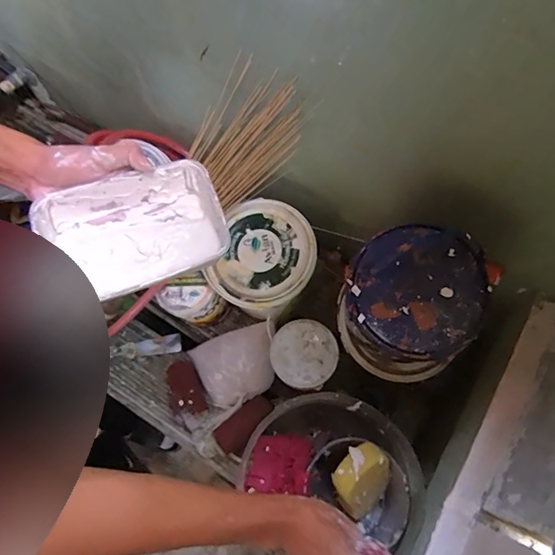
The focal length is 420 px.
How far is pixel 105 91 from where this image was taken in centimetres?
85.0

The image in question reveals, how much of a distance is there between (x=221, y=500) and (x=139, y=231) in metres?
0.280

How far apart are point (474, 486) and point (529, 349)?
0.645 ft

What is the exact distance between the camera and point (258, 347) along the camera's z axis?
762 millimetres

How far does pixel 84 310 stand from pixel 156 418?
24.5cm

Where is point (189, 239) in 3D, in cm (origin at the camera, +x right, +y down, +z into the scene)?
(-8.9, -3.9, 43.1)

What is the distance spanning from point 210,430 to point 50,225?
0.473 m

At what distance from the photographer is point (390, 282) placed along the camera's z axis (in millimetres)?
478

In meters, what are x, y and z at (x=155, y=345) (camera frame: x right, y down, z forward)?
(-0.242, 0.134, 0.839)

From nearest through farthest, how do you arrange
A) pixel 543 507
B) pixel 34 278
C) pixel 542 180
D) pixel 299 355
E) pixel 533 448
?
pixel 543 507 → pixel 533 448 → pixel 542 180 → pixel 299 355 → pixel 34 278

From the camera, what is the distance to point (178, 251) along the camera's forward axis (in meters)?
0.424

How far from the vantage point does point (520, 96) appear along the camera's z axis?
44.6 cm

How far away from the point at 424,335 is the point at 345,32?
0.328 m

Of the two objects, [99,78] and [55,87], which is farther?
[55,87]

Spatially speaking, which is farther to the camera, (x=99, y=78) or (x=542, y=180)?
(x=99, y=78)

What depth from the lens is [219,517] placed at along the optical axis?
1.353ft

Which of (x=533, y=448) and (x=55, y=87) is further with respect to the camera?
(x=55, y=87)

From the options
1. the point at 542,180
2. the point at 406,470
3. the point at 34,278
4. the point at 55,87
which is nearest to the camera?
the point at 542,180

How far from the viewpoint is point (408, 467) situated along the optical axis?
0.579 meters

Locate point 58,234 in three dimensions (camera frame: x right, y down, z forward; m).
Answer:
(-0.220, -0.044, 0.425)

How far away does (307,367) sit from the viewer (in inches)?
26.07

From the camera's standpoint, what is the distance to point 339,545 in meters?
0.415

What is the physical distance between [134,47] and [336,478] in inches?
27.50
